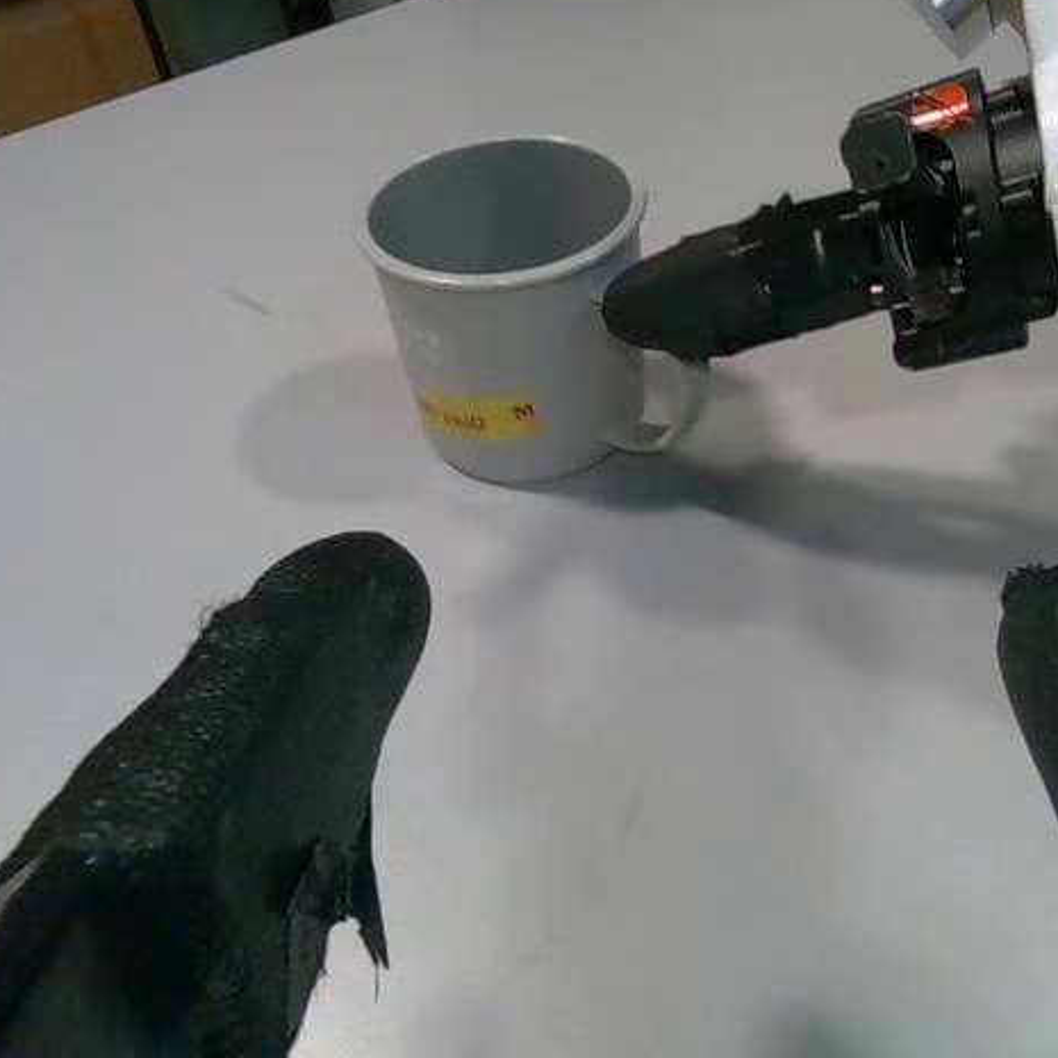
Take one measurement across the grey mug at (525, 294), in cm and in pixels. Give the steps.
True span ≈ 10.9 cm
Edge pixels: (479, 145), (581, 470)
Apparent span = √((581 − 479)² + (470 − 145)²) = 341 px
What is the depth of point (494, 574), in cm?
28.6
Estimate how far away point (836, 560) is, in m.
0.285
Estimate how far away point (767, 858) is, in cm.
22.5
